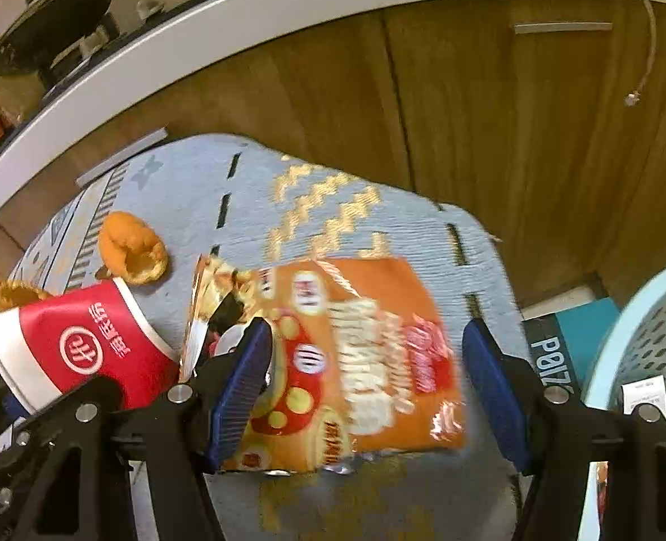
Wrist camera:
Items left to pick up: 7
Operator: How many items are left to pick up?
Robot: 7 items
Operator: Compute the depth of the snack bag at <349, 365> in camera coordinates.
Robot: Around 0.118 m.
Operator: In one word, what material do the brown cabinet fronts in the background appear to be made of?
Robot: Wood
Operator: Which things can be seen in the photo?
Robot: Snack bag, paper cup, orange peel, gripper, basket, wooden cabinets
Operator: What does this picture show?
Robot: A robot gripper is positioned over an orange snack bag on a patterned grey-blue surface, with a red and white paper cup and orange peel nearby.
